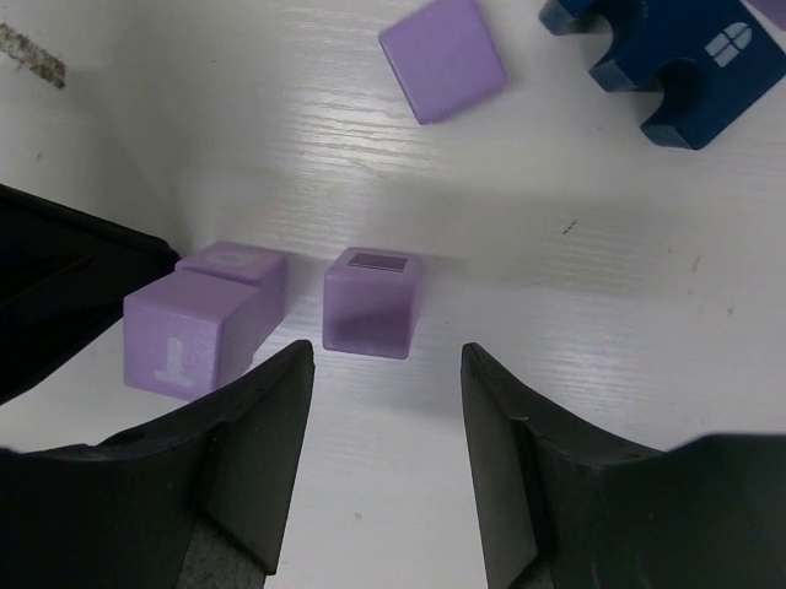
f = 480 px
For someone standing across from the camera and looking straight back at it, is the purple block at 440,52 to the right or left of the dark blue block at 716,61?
Right.
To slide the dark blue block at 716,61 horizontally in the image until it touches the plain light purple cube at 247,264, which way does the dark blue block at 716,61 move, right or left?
Left.
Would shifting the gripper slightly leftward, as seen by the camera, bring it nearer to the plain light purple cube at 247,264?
Yes.
